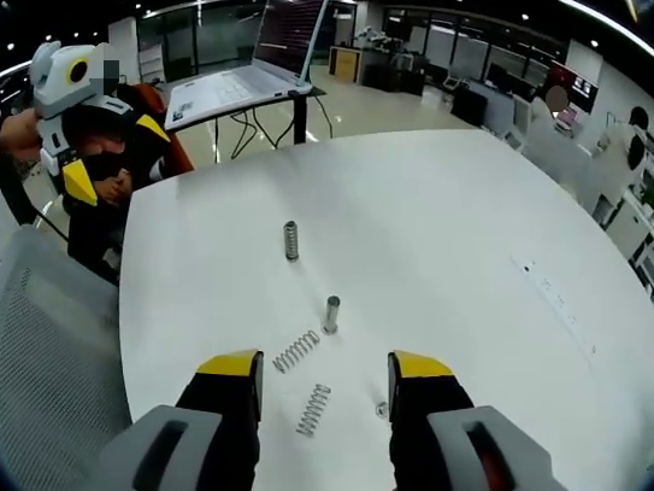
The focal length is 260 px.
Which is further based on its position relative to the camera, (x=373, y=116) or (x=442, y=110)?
(x=442, y=110)

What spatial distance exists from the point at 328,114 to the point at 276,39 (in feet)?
9.073

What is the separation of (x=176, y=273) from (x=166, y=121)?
0.844ft

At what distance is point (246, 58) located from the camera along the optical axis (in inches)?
168.30

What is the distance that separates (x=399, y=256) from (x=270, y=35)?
0.579m

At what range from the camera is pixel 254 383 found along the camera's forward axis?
8.2 cm

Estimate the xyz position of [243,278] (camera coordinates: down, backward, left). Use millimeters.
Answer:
(40, -297, 101)

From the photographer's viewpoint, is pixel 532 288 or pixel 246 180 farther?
pixel 246 180

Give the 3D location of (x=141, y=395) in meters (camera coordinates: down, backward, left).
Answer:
(0.159, -0.180, 0.194)

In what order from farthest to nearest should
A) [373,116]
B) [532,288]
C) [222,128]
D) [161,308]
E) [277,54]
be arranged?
[373,116] → [222,128] → [277,54] → [532,288] → [161,308]

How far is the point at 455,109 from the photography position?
11.884 feet

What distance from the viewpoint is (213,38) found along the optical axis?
3.692 metres

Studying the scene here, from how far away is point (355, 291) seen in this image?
0.973 feet

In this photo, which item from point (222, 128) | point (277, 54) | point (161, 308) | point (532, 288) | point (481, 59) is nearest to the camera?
point (161, 308)

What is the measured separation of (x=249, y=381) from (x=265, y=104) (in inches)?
16.94

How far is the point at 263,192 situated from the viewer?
0.417 metres

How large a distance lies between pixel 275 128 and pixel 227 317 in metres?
2.684

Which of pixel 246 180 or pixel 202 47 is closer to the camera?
pixel 246 180

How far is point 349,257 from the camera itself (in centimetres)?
33.1

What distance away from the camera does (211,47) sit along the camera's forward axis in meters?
3.835

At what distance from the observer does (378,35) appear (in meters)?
3.783

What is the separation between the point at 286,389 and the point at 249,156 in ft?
1.487

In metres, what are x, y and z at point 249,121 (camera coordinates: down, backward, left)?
(-1.457, -2.641, 0.895)
